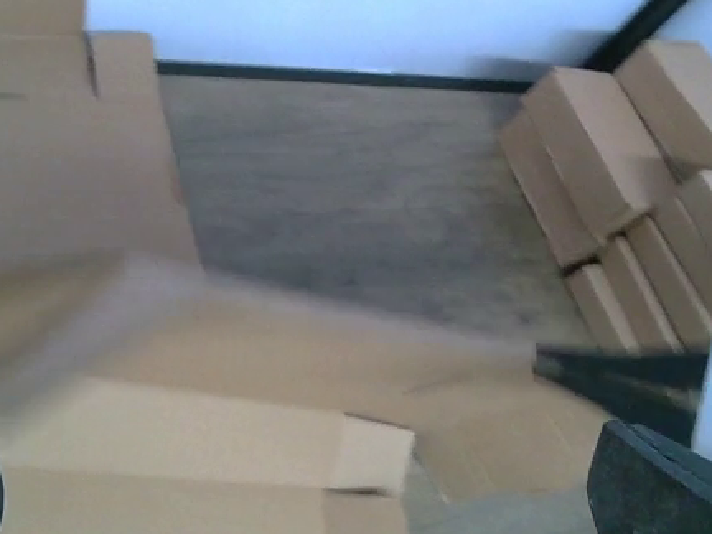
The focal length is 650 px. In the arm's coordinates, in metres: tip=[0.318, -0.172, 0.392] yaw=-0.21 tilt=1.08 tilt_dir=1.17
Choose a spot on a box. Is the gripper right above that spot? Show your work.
Box: pixel (170, 487)
Where the gripper would land: below the picture
Error right in the picture ~ 0.036 m
Error up in the picture ~ 0.081 m
Picture right, in the arm's axes = (cos(yaw), sin(yaw)) = (cos(-0.21), sin(-0.21)) = (0.978, -0.208)
Picture up, in the arm's axes = (-sin(yaw), cos(yaw)) = (0.208, 0.978)
Move = error right * picture right + error up * picture up = 0.036 * (0.978, -0.208) + 0.081 * (0.208, 0.978) = (0.052, 0.072) m
New position = tip + move = (0.318, -0.172) + (0.052, 0.072) = (0.370, -0.100) m
Length of the move = sqrt(0.052**2 + 0.072**2) = 0.089 m
Lined up (within 0.02 m)? 0.089 >= 0.02, so no
